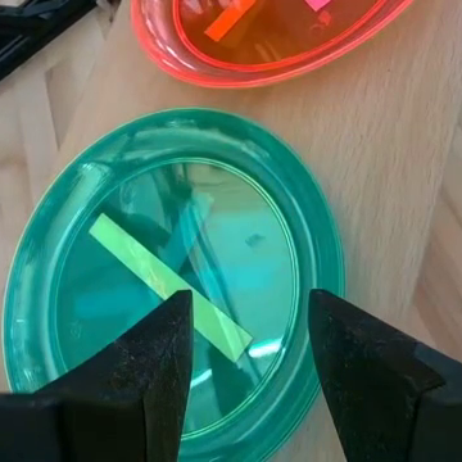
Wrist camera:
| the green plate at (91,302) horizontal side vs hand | left |
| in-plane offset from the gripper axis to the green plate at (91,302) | 69 mm to the left, then 42 mm down |
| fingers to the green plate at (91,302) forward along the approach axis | 75 mm |
